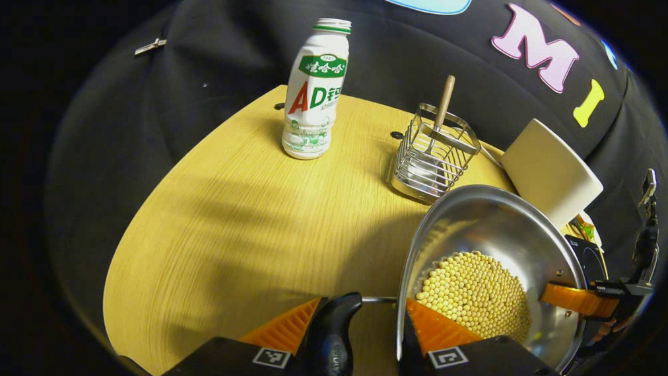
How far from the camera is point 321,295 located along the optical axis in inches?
5.92

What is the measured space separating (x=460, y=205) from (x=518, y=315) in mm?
177

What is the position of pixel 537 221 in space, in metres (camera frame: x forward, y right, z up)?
(0.171, 0.251, -0.041)

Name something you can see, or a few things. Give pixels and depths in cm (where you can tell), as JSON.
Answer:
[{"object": "wooden table", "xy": [235, 226], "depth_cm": 18.1}, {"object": "steel pot", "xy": [500, 226], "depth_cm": 19.3}, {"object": "wire rack", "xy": [433, 155]}, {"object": "white toaster", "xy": [552, 168]}, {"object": "drink bottle", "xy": [315, 88], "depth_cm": 19.4}, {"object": "black side handle", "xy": [334, 346], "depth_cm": 7.7}]

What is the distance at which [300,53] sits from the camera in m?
0.172

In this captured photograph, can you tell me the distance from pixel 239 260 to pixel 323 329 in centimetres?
10.3

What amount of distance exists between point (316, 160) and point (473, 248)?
0.229m

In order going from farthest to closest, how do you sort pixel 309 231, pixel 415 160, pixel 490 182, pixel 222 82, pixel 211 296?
pixel 222 82 > pixel 490 182 > pixel 415 160 > pixel 309 231 > pixel 211 296

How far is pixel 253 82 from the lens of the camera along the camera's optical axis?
1.639 ft

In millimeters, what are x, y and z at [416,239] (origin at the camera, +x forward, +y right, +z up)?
(127, 53, -37)

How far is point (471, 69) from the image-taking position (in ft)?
1.376

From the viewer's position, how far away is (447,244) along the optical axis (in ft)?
0.635

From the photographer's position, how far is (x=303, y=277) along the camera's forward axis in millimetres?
159

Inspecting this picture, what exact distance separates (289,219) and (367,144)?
19.2 cm

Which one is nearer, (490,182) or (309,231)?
(309,231)

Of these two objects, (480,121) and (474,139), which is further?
(480,121)

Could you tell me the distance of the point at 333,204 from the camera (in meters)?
0.223

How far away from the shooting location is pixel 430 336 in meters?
0.072
